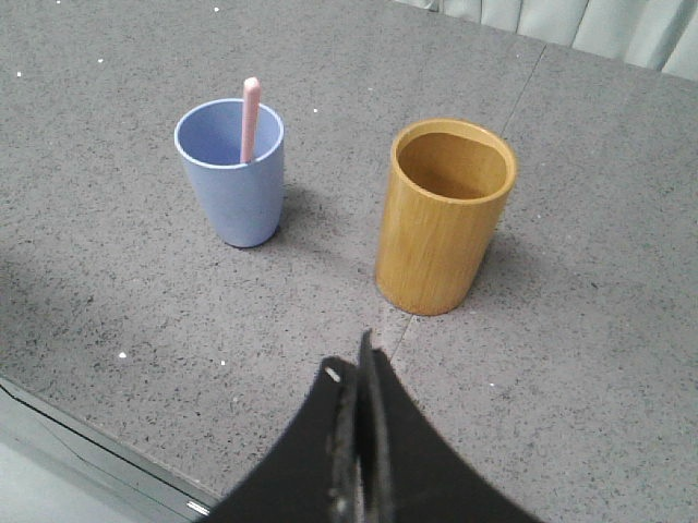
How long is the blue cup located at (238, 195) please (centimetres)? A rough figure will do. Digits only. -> 12
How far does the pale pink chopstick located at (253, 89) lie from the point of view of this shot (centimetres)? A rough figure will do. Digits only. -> 27
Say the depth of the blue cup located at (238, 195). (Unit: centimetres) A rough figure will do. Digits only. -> 39
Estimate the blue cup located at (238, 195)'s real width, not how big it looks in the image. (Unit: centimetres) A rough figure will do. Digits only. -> 7
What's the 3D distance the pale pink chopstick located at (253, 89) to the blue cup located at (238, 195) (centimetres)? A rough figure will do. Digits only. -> 13
